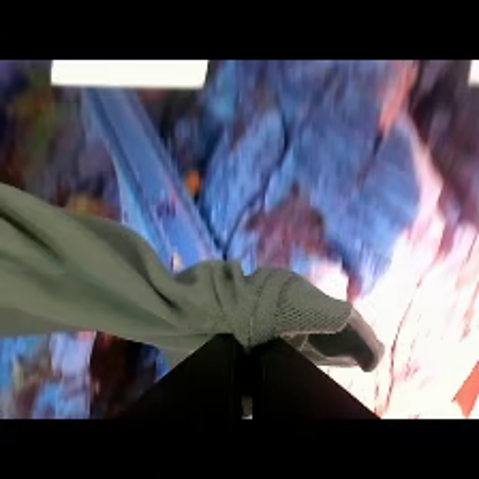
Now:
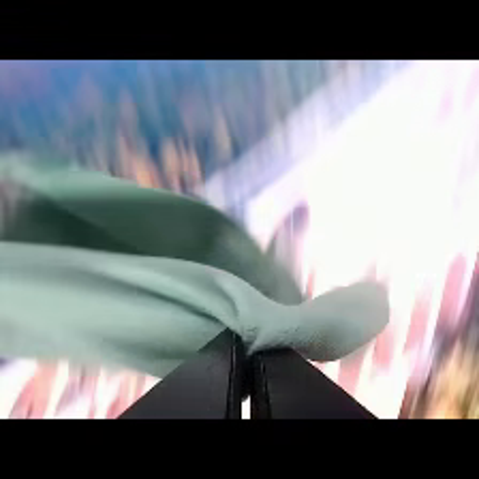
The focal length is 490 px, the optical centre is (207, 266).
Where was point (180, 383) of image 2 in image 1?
on the gripper
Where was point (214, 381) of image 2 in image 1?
on the gripper
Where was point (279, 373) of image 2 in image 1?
on the gripper
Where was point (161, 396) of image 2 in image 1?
on the gripper
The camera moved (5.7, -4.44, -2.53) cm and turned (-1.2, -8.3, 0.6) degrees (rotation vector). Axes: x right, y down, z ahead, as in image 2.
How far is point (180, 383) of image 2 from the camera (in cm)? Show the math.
Same point in image 1: it moves with the camera, so can't triangulate
Depth ≈ 11.5 cm
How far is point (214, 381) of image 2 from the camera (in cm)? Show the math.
Same point in image 1: it moves with the camera, so can't triangulate
Depth ≈ 11.6 cm
